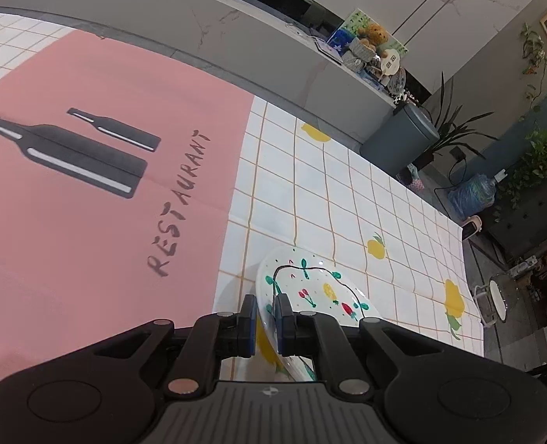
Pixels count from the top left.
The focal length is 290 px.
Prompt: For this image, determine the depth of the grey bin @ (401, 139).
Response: 1.281 meters or so.

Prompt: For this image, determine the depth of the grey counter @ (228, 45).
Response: 1.113 meters or so.

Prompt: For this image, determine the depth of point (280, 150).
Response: 0.343 meters or so.

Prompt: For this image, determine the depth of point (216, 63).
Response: 1.180 meters or so.

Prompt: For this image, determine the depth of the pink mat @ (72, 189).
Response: 0.176 meters or so.

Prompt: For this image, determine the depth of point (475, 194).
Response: 1.875 meters or so.

